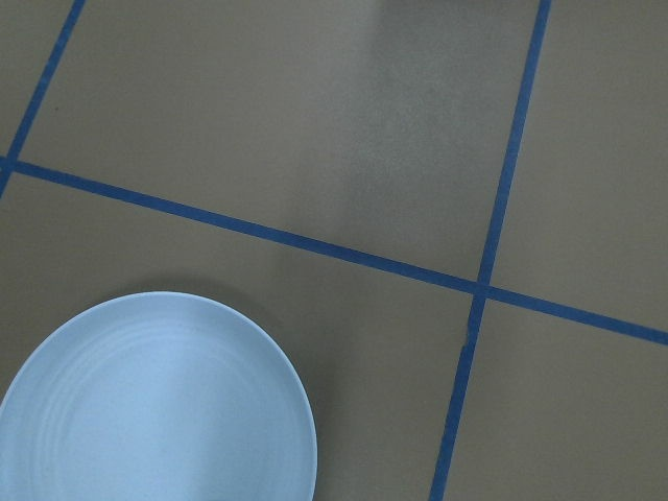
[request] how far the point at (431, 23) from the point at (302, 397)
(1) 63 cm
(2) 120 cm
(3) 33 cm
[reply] 3
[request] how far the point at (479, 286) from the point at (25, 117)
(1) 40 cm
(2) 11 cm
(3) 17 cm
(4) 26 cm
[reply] 1
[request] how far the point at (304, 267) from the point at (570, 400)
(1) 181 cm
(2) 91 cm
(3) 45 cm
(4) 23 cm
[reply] 4
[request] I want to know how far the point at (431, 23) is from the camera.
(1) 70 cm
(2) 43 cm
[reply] 2
